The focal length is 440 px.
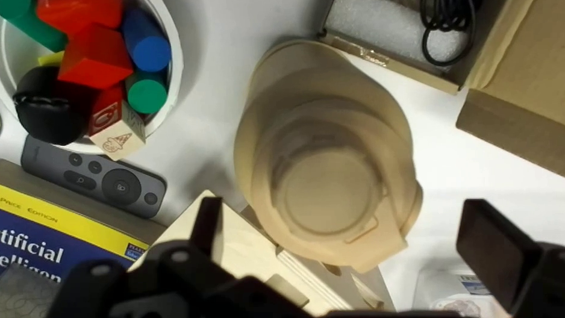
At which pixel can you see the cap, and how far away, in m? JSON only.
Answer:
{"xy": [329, 190], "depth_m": 0.160}

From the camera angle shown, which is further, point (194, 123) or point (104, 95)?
point (194, 123)

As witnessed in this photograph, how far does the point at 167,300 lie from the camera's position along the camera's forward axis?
4.35 inches

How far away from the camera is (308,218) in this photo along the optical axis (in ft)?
0.535

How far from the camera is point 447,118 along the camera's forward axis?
42.3 centimetres

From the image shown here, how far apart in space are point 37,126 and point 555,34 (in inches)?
15.47

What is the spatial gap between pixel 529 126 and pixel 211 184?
0.279 meters

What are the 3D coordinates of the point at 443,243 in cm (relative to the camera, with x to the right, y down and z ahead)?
(16.7, 8.8, 47.0)

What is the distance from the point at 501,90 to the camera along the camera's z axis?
0.357 meters

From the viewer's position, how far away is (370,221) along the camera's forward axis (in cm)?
17.8

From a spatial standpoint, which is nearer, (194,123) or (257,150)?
(257,150)

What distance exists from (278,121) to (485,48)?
24.8 cm

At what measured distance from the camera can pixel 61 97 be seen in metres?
0.325

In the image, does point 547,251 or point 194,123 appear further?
point 194,123

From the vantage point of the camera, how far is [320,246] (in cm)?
18.0

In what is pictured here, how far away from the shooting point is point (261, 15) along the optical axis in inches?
15.28

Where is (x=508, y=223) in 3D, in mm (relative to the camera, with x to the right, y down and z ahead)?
(69, 20, 139)

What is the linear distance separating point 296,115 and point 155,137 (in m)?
0.268
